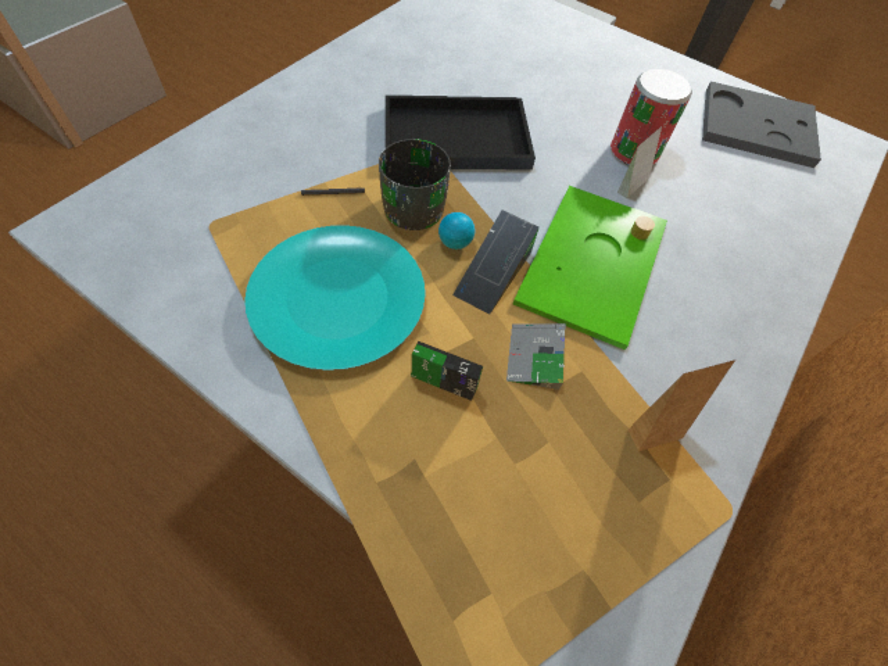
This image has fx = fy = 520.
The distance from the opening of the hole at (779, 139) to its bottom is 0.3 cm.
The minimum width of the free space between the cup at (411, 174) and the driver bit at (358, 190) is 3.0 cm.
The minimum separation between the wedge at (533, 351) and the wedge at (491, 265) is 2.8 cm.
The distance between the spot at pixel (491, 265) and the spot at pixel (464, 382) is 16.7 cm.
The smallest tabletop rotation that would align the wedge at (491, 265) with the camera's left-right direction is 59 degrees.
